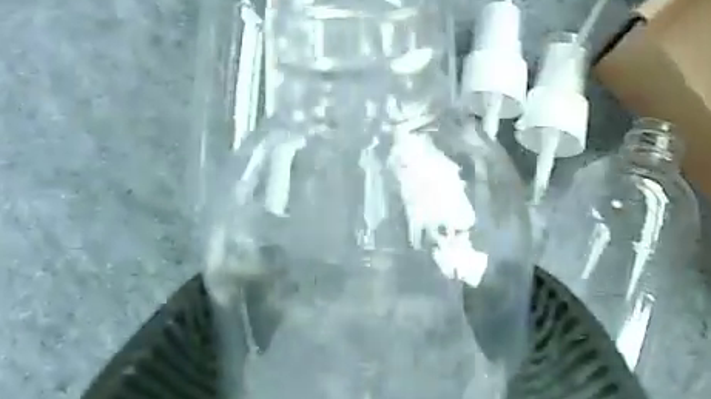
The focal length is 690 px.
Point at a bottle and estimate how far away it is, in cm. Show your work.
Location: (623, 224)
Endpoints: (553, 206), (685, 261)
Apparent size = √((685 − 553)² + (261 − 206)²) = 143 px
Real size ≈ 5.0 cm
Distance from the camera = focal length × real size / apparent size = 690 × 5.0 / 143 = 24.1 cm
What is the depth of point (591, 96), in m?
0.259
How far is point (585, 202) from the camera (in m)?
0.245
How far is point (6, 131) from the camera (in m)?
0.223
